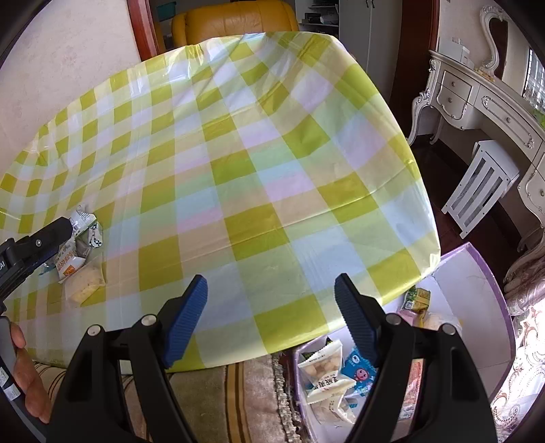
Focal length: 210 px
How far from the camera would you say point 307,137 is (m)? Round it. Somewhere near 0.28 metres.
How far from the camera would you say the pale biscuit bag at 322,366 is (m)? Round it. 0.21 metres or so.
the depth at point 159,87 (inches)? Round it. Estimated at 16 inches.
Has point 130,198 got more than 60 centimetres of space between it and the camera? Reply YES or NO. NO
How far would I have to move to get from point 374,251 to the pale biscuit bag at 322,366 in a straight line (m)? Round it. Straight line: 0.15 metres.
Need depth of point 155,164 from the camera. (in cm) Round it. About 31 centimetres from the camera.
